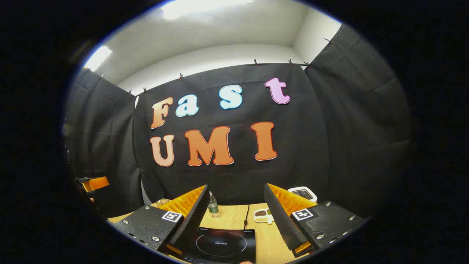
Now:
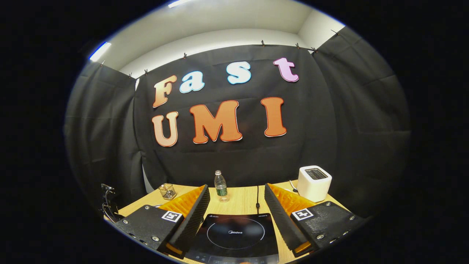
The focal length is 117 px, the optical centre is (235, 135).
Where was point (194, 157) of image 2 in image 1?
[189, 177]
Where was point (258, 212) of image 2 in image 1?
[244, 227]
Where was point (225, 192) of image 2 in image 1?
[216, 210]
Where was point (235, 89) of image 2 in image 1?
[227, 114]
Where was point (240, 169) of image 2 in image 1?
[232, 191]
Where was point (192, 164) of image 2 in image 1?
[187, 184]
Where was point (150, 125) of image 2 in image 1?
[148, 145]
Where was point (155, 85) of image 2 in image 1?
[153, 106]
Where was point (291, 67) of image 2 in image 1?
[282, 88]
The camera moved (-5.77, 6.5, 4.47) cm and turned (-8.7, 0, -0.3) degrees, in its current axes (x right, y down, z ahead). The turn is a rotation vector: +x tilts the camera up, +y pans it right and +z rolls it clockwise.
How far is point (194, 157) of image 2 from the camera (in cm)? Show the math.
In image 1: (189, 177)
Lens distortion: too large to triangulate
Depth ≈ 79.1 cm
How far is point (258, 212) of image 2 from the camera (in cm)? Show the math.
In image 1: (244, 227)
Lens distortion: too large to triangulate
Depth ≈ 41.3 cm
